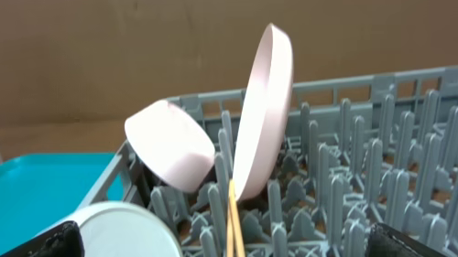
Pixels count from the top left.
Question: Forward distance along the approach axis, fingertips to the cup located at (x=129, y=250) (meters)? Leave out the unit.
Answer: 0.077

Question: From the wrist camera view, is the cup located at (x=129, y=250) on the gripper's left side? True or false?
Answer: True.

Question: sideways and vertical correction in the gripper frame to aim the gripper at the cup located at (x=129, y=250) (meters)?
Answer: 0.064 to the left, then 0.087 down

